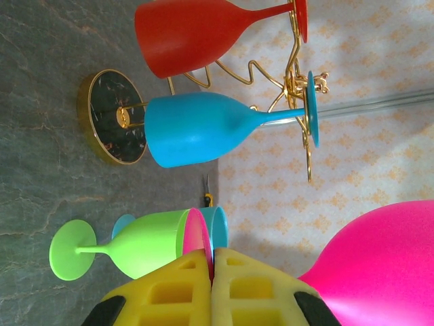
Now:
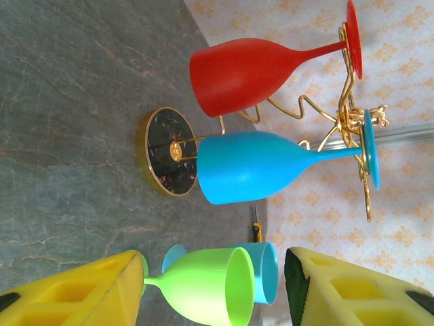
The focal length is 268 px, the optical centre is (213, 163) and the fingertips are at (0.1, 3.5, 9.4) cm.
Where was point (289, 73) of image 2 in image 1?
[238, 33]
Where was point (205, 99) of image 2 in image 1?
[152, 57]
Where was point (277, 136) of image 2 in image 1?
[224, 96]
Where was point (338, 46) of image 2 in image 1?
[285, 8]
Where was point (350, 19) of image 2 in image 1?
out of view
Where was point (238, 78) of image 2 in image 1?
[186, 35]
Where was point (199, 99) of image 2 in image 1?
[145, 56]
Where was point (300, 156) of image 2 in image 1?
[247, 116]
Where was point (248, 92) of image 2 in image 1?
[197, 51]
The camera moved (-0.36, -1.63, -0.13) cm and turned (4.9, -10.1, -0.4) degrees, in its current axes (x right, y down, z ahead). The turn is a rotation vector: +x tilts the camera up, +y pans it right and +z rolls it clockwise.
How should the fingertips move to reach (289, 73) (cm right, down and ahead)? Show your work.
In image 1: (238, 33)
Lens distortion: small
Without the rotation = (238, 33) rotated by (-4.9, 10.1, 0.4) degrees = (286, 57)
Disparity in y = 57 - 73 = -16 px
Pixels from centre = 57 - 163 = -106 px
Depth = (focal length · move down - pixels from centre · move ahead) / disparity = (268 · (-1.63) - (-106) · (-0.13)) / (-16) = (-436.84 - 13.78) / (-16) = -450.62 / (-16) = 28.2 cm
Right of the camera = (x - centre x) · depth / focal length = (289 - 213) · 28.2 / 268 = 8.0 cm
Down from the camera = (y - centre y) · depth / focal length = (73 - 163) · 28.2 / 268 = -9.5 cm
Offset = (right, down, depth) - fingertips = (8.0, -9.5, 28.2) - (0.1, 3.5, 9.4) = (7.9, -13.0, 18.8) cm
Between the fingers? no
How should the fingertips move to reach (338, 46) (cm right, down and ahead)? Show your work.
In image 1: (285, 8)
Lens distortion: small
Without the rotation = (285, 8) rotated by (-4.9, 10.1, 0.4) degrees = (335, 29)
Disparity in y = 29 - 46 = -17 px
Pixels from centre = 29 - 163 = -134 px
Depth = (focal length · move down - pixels from centre · move ahead) / disparity = (268 · (-1.63) - (-134) · (-0.13)) / (-17) = (-436.84 - 17.42) / (-17) = -454.26 / (-17) = 26.7 cm
Right of the camera ≈ 12.6 cm
Down from the camera ≈ -11.8 cm
Offset = (right, down, depth) - fingertips = (12.6, -11.8, 26.7) - (0.1, 3.5, 9.4) = (12.5, -15.3, 17.3) cm
Between the fingers? no
